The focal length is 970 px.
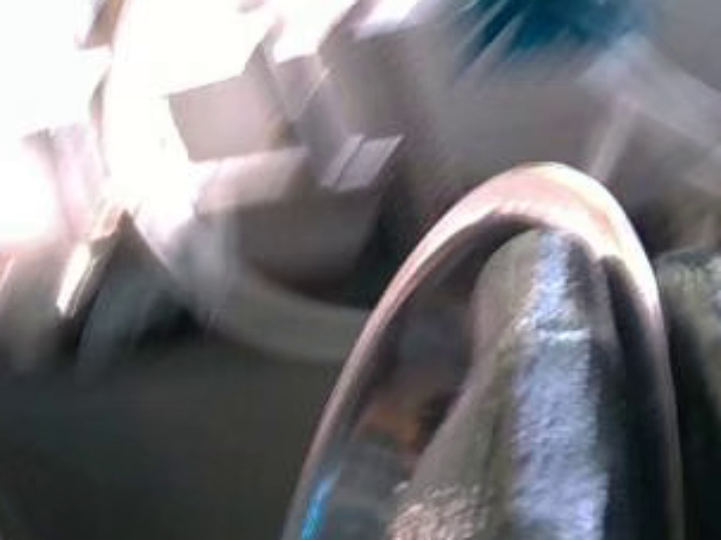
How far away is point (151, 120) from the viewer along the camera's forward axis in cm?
48.4

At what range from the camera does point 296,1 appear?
44.3 cm

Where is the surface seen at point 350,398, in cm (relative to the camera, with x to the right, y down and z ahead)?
(-0.1, 2.4, 18.2)

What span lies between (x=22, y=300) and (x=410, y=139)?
0.264m

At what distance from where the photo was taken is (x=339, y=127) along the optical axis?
0.453 metres

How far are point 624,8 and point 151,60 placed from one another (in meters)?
0.280

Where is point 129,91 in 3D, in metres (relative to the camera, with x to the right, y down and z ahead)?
(-0.109, -0.086, 0.475)

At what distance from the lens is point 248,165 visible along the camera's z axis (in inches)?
19.07

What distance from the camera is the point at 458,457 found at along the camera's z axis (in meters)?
0.064

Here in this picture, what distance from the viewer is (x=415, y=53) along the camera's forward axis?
438 millimetres

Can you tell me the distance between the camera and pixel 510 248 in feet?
0.317

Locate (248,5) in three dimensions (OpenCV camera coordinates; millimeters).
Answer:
(-52, -126, 463)

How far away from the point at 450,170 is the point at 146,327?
0.632 feet

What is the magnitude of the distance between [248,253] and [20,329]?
17.5cm

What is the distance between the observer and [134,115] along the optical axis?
480mm

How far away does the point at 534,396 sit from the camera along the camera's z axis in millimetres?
65

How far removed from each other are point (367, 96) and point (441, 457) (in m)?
0.397
